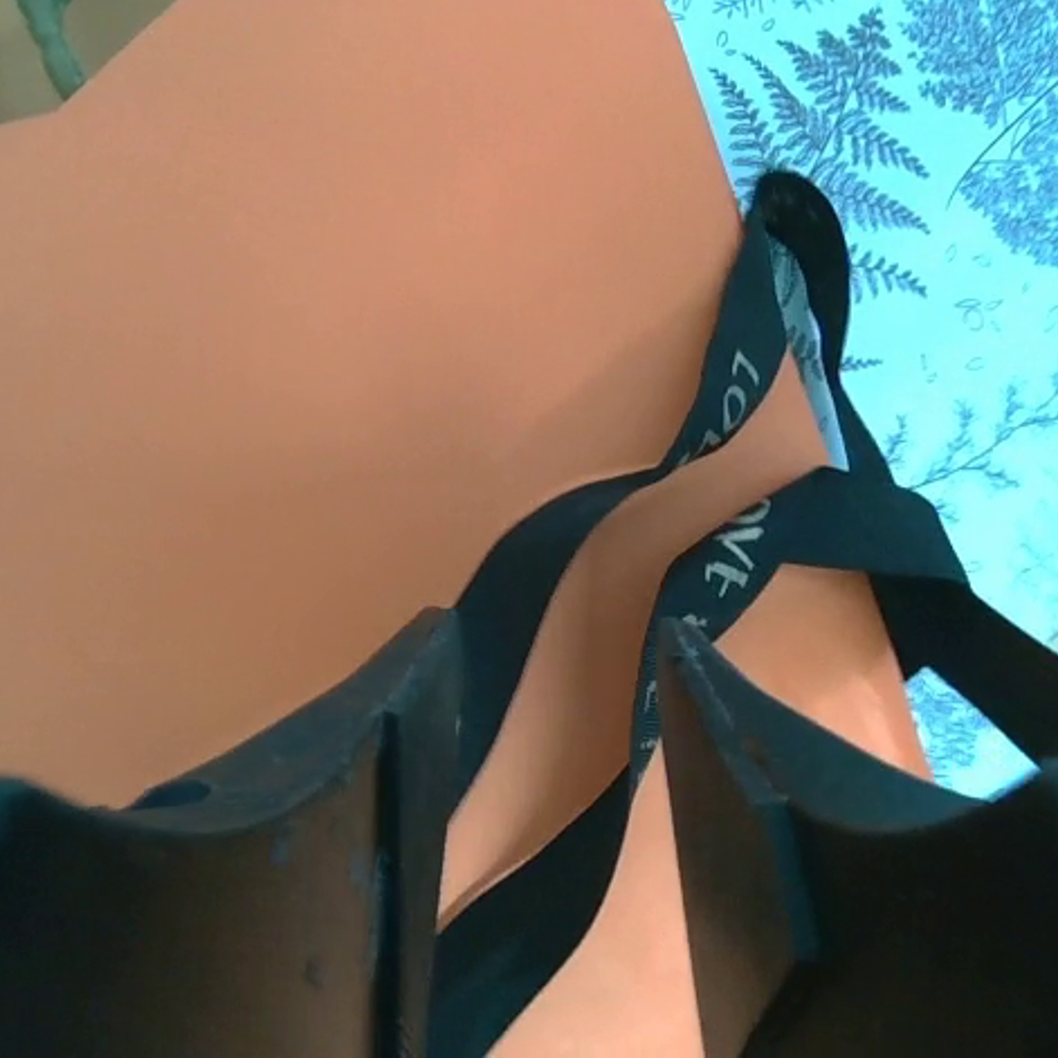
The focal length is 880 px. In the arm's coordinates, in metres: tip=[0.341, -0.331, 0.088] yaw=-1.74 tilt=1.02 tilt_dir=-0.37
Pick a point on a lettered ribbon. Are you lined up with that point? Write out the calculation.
Lettered ribbon: at (733, 560)
Going straight down, the gripper lands at: (511, 629)
Error right in the picture ≈ 0.049 m
Error up in the picture ≈ 0.015 m
Picture right, in the arm's axes = (cos(yaw), sin(yaw)) = (cos(-1.74), sin(-1.74)) = (-0.168, -0.986)
Picture up, in the arm's axes = (-sin(yaw), cos(yaw)) = (0.986, -0.168)
Move = error right × picture right + error up × picture up = 0.049 × (-0.168, -0.986) + 0.015 × (0.986, -0.168) = (0.007, -0.051) m
New position = tip + move = (0.341, -0.331) + (0.007, -0.051) = (0.348, -0.382) m
Distance to move = √(0.007² + (-0.051)²) = 0.051 m
Lined up (within 0.02 m)? 0.051 ≥ 0.02, so no
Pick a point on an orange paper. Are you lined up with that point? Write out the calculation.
Orange paper: at (243, 385)
Going straight down, the gripper lands at: (511, 629)
Error right in the picture ≈ -0.052 m
Error up in the picture ≈ 0.045 m
Picture right, in the arm's axes = (cos(yaw), sin(yaw)) = (cos(-1.74), sin(-1.74)) = (-0.168, -0.986)
Picture up, in the arm's axes = (-sin(yaw), cos(yaw)) = (0.986, -0.168)
Move = error right × picture right + error up × picture up = -0.052 × (-0.168, -0.986) + 0.045 × (0.986, -0.168) = (0.053, 0.044) m
New position = tip + move = (0.341, -0.331) + (0.053, 0.044) = (0.394, -0.287) m
Distance to move = √(0.053² + 0.044²) = 0.069 m
Lined up (within 0.02 m)? 0.069 ≥ 0.02, so no
